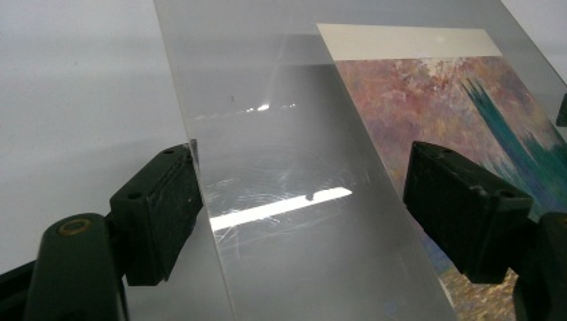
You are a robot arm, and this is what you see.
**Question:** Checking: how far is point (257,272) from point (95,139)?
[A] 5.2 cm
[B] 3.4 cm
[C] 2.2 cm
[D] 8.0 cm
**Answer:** [D]

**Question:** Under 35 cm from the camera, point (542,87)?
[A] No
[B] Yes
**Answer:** [B]

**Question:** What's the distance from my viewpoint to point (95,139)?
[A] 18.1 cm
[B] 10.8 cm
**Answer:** [B]

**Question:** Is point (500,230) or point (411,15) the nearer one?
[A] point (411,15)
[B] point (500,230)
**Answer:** [B]

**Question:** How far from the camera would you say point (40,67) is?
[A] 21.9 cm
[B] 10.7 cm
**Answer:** [B]

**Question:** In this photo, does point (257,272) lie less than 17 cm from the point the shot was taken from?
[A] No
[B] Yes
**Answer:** [B]

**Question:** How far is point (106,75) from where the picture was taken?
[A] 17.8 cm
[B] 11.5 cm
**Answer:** [B]

